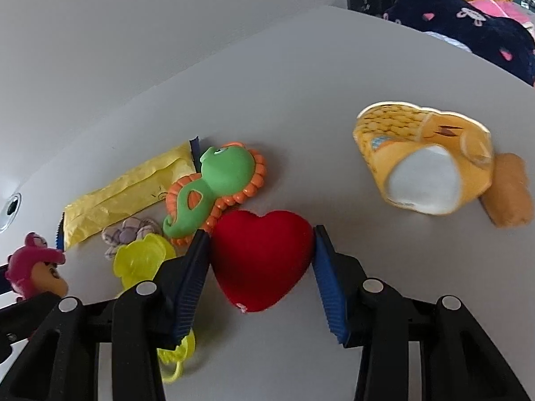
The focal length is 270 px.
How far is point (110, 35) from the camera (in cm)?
26.0
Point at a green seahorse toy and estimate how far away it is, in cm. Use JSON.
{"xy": [232, 173], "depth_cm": 16.1}
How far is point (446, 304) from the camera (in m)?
0.061
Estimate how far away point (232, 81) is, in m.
0.286
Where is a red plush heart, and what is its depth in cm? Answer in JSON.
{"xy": [259, 255], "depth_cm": 10.2}
